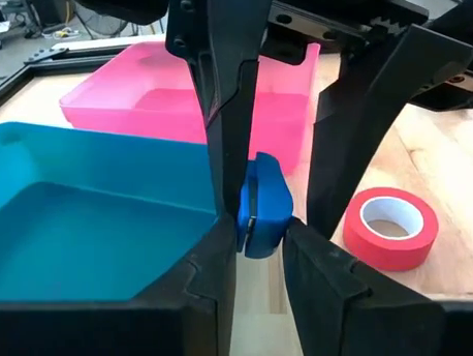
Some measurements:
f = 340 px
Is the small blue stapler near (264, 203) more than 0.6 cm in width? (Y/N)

Y

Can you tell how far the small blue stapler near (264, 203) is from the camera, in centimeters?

10.3 cm

